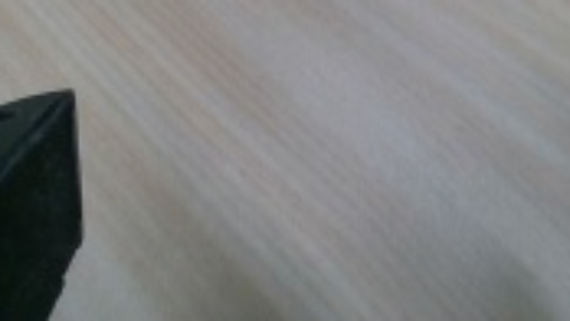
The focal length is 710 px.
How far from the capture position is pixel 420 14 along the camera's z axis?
14.7 cm

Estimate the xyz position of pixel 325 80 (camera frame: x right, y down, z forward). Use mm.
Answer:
(8, -16, 142)

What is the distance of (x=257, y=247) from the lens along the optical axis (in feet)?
0.428

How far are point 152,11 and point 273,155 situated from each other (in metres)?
0.043

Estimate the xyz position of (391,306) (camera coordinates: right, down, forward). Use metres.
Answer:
(0.018, 0.025, 0.126)

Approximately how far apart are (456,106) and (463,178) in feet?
0.049

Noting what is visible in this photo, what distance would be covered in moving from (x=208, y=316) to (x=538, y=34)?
0.086 metres

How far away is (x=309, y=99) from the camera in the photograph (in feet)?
0.462

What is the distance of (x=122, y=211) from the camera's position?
134 mm

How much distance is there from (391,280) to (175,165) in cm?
4.5

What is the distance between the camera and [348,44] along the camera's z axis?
0.477ft

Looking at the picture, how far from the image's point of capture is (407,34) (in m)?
0.146

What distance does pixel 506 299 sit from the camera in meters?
0.125

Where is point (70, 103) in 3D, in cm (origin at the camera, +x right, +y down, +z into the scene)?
(-2.7, -0.7, 9.0)

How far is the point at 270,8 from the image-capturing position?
0.490ft

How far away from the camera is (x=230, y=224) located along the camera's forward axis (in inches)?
5.21

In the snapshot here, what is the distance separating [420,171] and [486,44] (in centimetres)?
3.2
